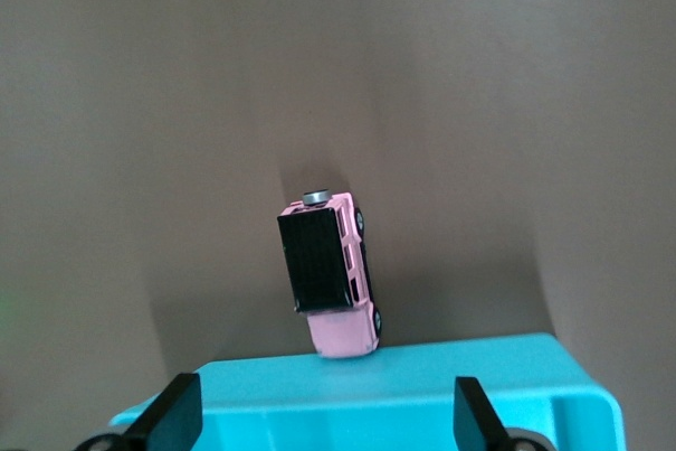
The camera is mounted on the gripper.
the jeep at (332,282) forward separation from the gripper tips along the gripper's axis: 13.1 centimetres
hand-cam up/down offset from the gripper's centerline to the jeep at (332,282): 0.8 centimetres up
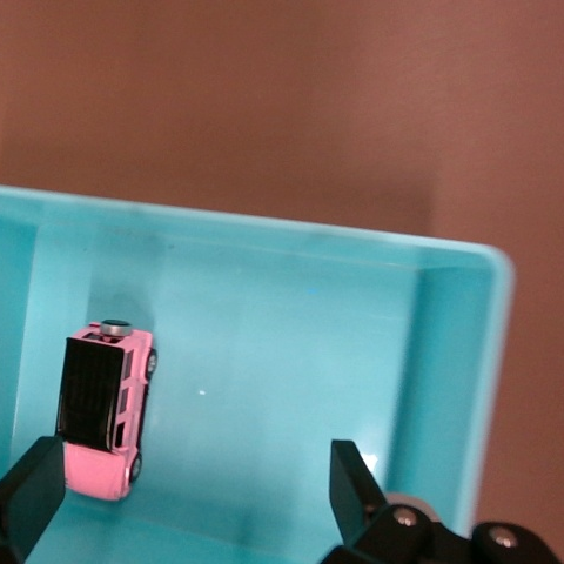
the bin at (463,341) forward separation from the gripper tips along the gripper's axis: 7.6 centimetres
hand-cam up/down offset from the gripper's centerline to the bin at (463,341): 2.1 centimetres up
